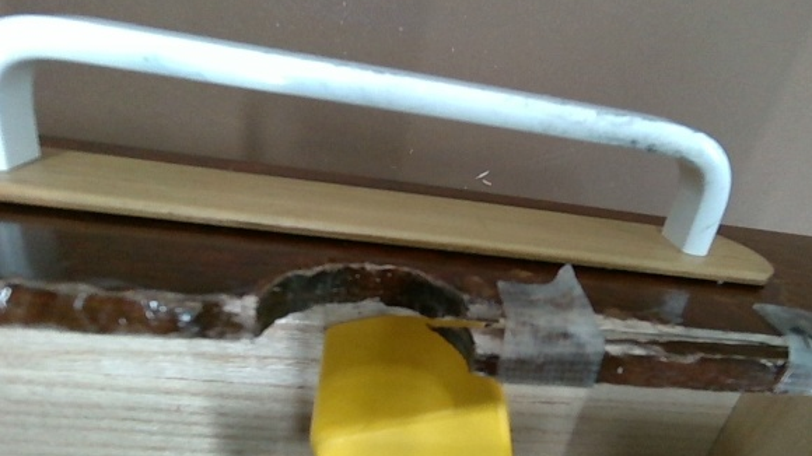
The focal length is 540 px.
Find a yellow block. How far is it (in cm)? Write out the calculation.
Position in the image: (413, 438)
Endpoints: (313, 446), (507, 410)
Apparent span = √((507 − 313)² + (446 − 410)²) = 197 px
True span ≈ 4.7 cm
Distance from the camera = focal length × true span ÷ apparent span = 540 × 4.7 ÷ 197 = 12.9 cm
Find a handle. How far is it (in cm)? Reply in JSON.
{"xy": [366, 80], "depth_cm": 10.8}
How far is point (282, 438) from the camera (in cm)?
19.5
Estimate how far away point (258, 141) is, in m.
0.255
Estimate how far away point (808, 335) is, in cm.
11.5
